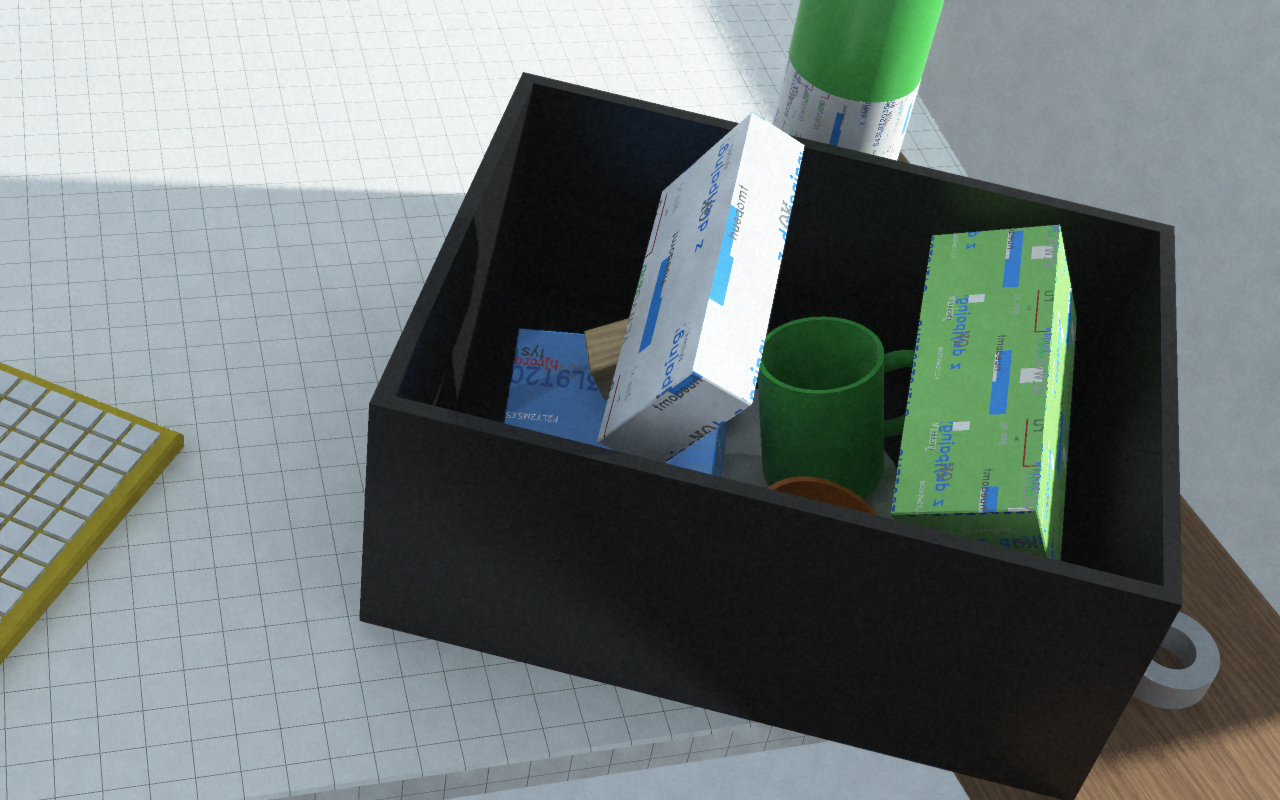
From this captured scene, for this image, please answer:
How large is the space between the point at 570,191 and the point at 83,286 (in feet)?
1.044

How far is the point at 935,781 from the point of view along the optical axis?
83.33 inches

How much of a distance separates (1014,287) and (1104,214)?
0.369 ft

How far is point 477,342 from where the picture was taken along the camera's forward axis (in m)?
1.106

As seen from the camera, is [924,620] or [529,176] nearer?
[924,620]

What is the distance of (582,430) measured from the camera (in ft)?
3.248

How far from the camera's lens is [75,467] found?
1.015m

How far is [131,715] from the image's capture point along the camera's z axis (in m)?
0.924

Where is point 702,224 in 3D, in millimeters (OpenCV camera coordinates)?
(33, -92, 941)

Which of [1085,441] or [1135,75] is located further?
[1135,75]

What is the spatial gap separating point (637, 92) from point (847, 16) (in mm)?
312

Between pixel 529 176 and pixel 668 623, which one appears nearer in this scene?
pixel 668 623

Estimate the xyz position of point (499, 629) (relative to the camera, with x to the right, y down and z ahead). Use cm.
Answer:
(-7.6, 12.4, 96.5)

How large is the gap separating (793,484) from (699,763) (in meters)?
1.154

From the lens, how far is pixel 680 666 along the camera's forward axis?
95.5cm

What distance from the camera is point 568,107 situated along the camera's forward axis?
1.082 meters

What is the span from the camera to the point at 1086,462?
43.45 inches
